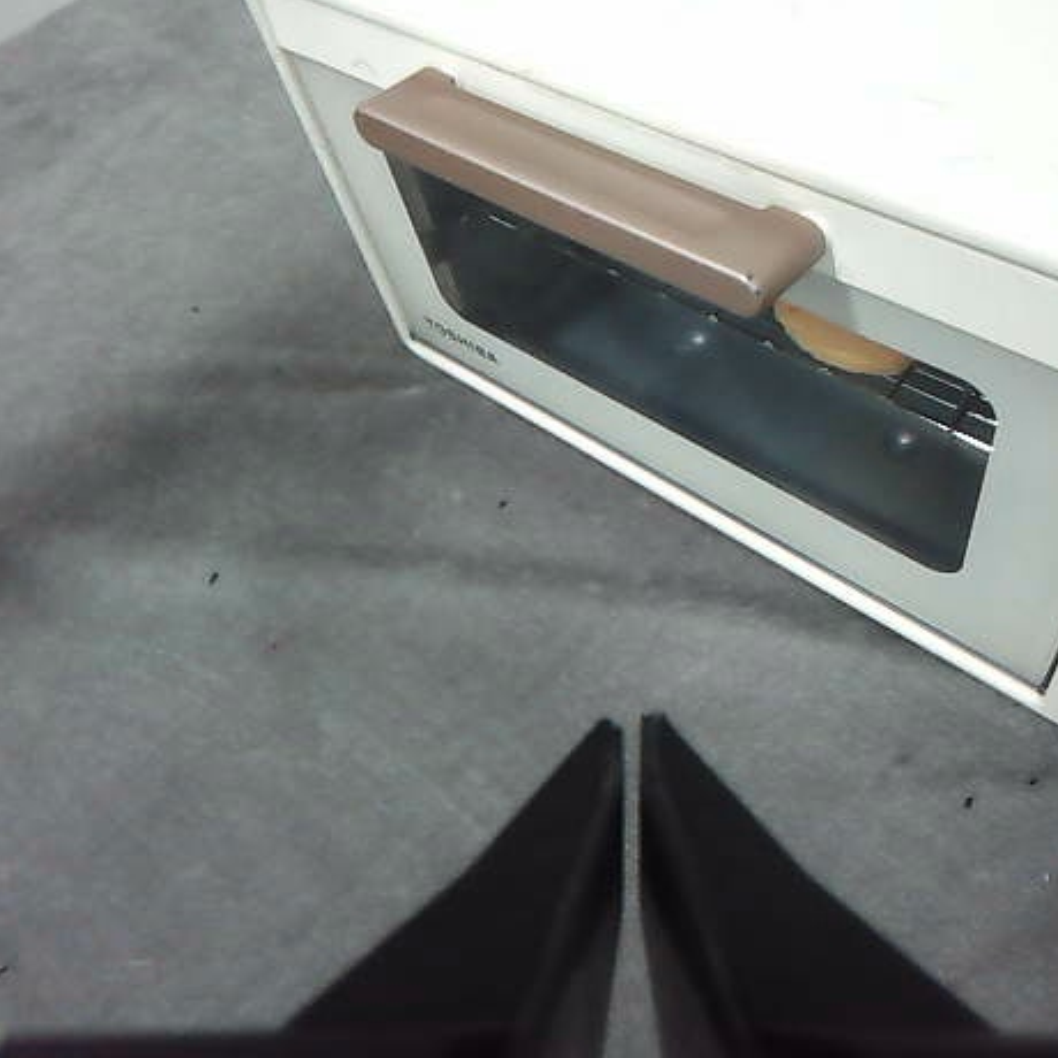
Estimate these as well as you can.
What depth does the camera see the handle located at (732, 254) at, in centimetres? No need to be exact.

The depth of the handle located at (732, 254) is 23 cm.

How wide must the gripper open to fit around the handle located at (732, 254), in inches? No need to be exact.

A gripper closing on the handle located at (732, 254) needs an opening of about 1 in.

